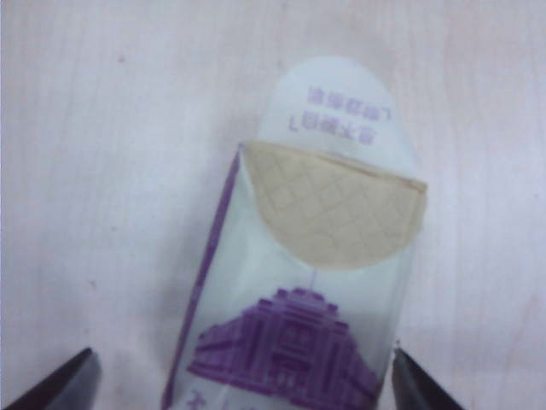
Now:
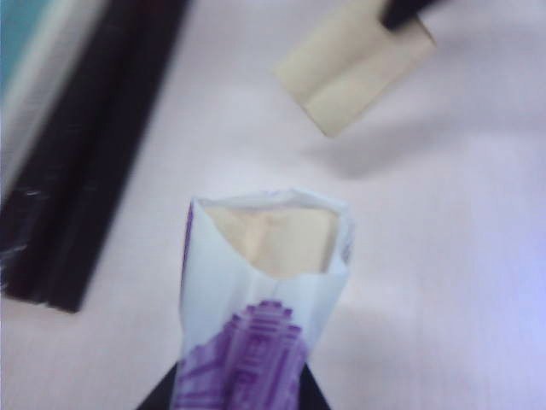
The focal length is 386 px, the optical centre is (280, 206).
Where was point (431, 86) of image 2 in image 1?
out of view
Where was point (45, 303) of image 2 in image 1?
out of view
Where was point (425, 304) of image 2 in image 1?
[456, 37]
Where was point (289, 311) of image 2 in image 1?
moved
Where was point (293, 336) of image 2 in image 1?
moved
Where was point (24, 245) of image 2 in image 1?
out of view
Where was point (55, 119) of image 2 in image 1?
out of view
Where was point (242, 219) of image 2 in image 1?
moved
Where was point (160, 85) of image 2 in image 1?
out of view
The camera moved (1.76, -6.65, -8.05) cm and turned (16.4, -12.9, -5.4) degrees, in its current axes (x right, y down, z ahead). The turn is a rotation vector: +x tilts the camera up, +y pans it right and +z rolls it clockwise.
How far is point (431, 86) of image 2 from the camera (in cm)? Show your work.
In image 1: out of view, so can't triangulate
Depth by eye ≈ 26.8 cm
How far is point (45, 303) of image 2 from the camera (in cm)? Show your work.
In image 1: out of view, so can't triangulate
Depth by eye ≈ 21.1 cm
